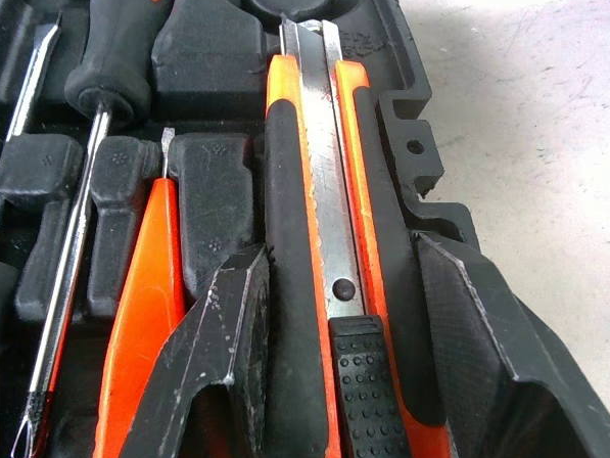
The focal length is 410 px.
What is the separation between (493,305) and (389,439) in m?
0.036

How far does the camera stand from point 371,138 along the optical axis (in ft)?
0.365

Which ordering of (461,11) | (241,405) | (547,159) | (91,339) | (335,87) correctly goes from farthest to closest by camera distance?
1. (461,11)
2. (547,159)
3. (335,87)
4. (91,339)
5. (241,405)

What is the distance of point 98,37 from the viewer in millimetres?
122

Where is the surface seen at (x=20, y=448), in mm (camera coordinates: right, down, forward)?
(-57, 44, 80)

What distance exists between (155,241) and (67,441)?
0.046 meters

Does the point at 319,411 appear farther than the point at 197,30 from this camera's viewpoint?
No

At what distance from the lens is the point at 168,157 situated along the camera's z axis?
110mm

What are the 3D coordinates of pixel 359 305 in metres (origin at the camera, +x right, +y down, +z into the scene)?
(0.013, 0.018, 0.095)

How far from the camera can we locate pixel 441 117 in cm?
15.4

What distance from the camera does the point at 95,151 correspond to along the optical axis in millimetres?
110

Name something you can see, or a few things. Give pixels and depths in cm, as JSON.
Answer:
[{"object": "orange-and-black utility knife", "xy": [318, 192], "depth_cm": 10.6}]

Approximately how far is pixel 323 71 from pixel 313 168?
3.8cm

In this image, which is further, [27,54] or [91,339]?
[27,54]

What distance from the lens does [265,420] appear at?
70 mm

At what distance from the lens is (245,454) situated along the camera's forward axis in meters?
0.063

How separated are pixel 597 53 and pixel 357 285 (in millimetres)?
171

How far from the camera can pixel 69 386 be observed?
0.087 meters
